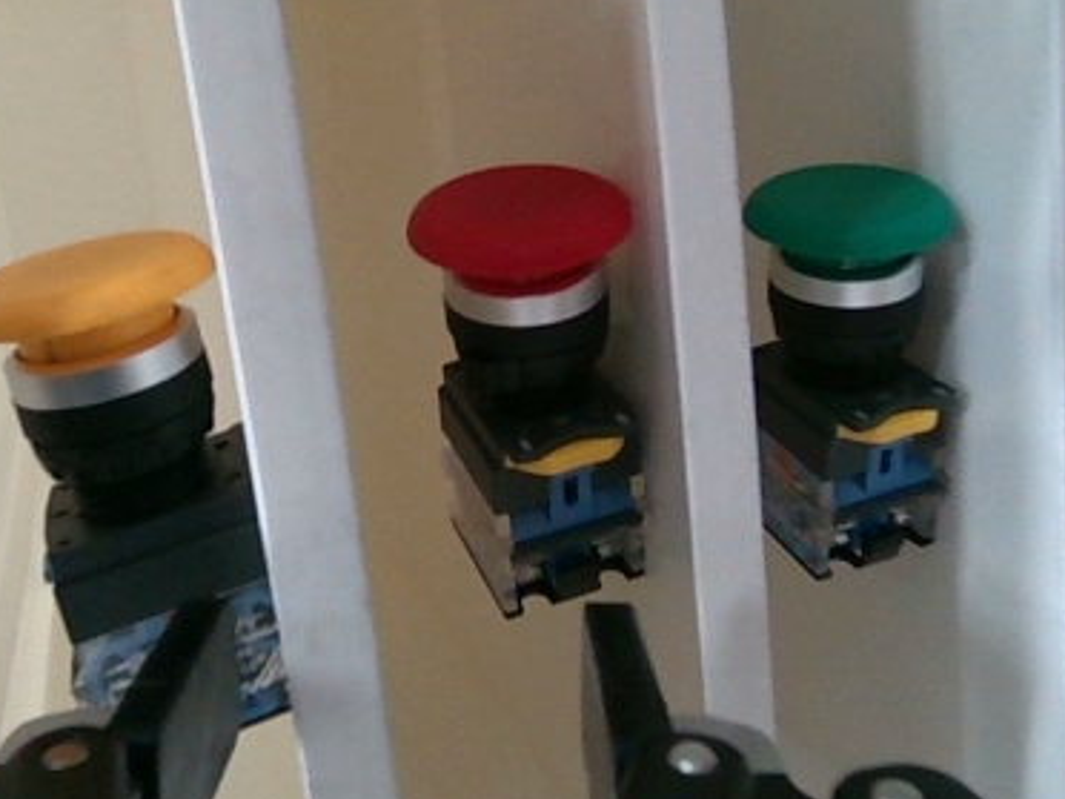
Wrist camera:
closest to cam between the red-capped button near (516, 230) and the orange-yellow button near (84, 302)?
The orange-yellow button.
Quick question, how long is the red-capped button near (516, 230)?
3.7 cm.
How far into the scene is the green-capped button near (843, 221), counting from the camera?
20.8 cm.
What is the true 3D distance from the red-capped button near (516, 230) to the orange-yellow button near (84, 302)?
6.9 cm.
